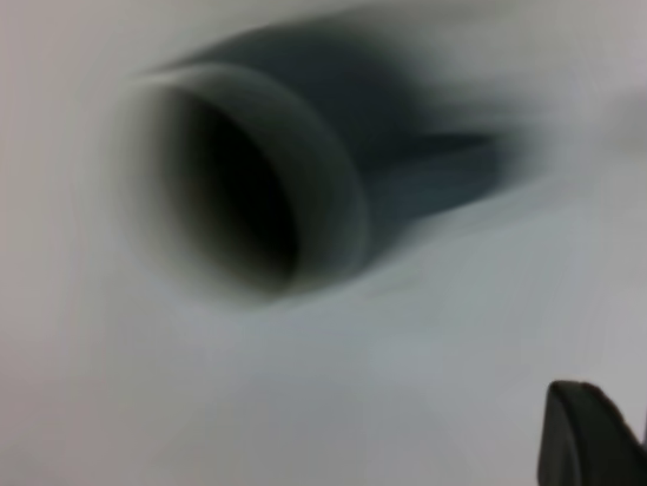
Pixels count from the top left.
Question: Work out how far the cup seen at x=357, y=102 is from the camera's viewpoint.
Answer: 29.8 centimetres

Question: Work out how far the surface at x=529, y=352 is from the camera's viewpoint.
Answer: 30.1 centimetres

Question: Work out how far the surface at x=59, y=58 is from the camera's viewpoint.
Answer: 37.5 centimetres

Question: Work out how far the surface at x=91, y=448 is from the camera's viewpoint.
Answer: 49.7 centimetres

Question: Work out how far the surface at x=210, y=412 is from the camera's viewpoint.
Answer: 43.0 centimetres

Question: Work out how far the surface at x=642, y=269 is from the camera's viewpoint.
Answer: 26.2 centimetres

